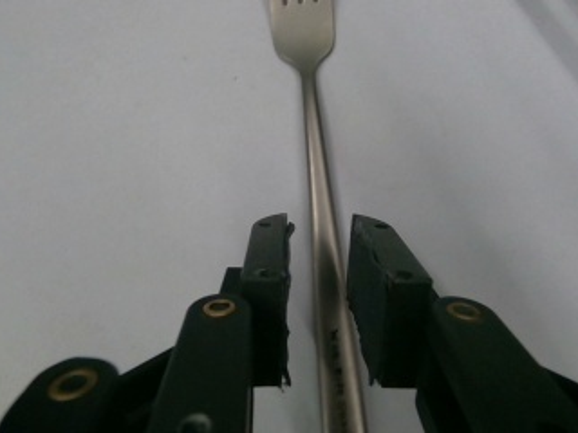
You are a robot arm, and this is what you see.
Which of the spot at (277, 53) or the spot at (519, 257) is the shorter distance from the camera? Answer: spot at (519, 257)
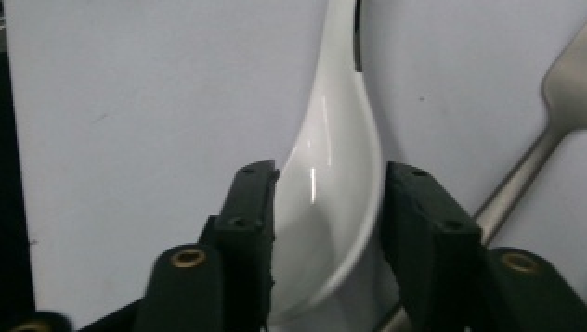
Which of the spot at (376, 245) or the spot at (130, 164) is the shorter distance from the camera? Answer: spot at (376, 245)
